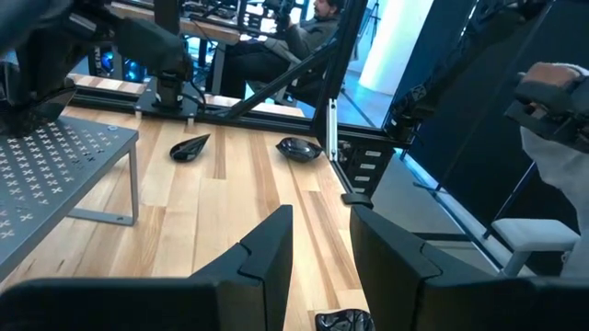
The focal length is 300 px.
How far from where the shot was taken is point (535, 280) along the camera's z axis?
35 millimetres

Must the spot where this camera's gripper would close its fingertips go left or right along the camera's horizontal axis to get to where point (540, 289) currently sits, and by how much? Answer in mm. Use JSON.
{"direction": "right", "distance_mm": 19}

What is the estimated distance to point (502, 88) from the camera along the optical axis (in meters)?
1.997

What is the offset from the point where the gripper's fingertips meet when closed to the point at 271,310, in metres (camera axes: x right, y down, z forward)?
(-0.016, 0.013, -0.042)

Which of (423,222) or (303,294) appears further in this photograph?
(423,222)

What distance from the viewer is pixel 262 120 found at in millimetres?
739

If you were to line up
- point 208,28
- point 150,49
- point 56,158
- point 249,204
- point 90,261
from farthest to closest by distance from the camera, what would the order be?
point 208,28
point 249,204
point 90,261
point 56,158
point 150,49

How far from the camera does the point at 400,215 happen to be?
2032 millimetres

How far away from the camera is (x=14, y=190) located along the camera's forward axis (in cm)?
22.2

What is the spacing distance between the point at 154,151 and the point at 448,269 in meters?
0.571

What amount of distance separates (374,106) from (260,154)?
3263 mm

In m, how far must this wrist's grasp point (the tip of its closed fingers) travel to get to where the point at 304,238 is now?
0.352

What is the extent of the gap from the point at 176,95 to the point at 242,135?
0.544ft

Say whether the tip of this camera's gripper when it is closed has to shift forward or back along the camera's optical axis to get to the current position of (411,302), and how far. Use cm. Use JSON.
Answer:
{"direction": "back", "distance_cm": 4.7}

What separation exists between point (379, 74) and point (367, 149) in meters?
3.234

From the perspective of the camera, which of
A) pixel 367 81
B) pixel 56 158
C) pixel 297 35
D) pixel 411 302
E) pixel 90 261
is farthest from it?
pixel 367 81

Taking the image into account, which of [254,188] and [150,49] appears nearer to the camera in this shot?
[150,49]

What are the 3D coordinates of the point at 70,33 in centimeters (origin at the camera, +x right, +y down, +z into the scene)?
(-17.2, -10.3, 22.4)

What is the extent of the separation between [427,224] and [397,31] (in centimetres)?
248.3

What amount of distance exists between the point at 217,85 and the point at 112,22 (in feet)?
6.308

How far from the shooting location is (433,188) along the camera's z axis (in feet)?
8.035

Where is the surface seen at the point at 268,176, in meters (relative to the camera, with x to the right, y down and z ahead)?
(-0.053, 0.016, 0.564)

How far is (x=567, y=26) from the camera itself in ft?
5.486

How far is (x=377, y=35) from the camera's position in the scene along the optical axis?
3668 millimetres

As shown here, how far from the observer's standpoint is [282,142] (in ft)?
2.113

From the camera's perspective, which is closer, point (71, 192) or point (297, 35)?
point (71, 192)

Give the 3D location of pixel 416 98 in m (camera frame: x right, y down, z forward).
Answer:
(0.309, -0.179, 0.764)
